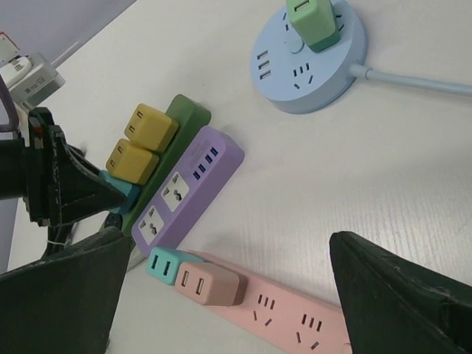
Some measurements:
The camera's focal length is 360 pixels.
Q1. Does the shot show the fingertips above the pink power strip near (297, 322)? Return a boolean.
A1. True

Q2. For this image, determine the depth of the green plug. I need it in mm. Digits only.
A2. 265

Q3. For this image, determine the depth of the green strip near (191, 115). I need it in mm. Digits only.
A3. 398

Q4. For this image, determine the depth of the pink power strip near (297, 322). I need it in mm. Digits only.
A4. 265

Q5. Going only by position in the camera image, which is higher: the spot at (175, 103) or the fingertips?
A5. The spot at (175, 103)

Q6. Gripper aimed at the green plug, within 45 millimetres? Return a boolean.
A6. False

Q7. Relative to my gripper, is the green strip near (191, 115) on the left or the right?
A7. left

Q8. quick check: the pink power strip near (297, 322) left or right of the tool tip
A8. right

